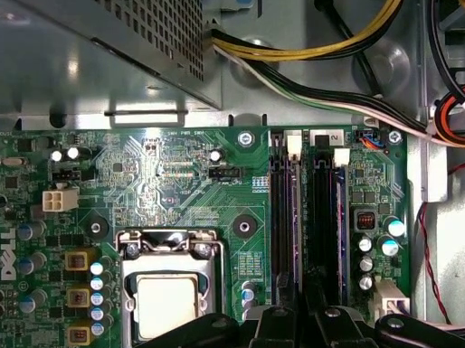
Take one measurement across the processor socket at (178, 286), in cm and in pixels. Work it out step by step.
Physical size ~ 4.9 cm
Endpoints: (122, 290), (224, 283)
Size in pixels = sqrt((224 - 122)**2 + (290 - 283)**2) = 102 px
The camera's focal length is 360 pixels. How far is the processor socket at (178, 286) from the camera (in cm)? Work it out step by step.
Depth = focal length * physical size / size in pixels = 360 * 4.9 / 102 = 17.3 cm
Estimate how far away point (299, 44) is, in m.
0.186
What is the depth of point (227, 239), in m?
0.177
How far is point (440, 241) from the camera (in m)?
0.187
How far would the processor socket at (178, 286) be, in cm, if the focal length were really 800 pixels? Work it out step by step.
Depth = focal length * physical size / size in pixels = 800 * 4.9 / 102 = 38.4 cm
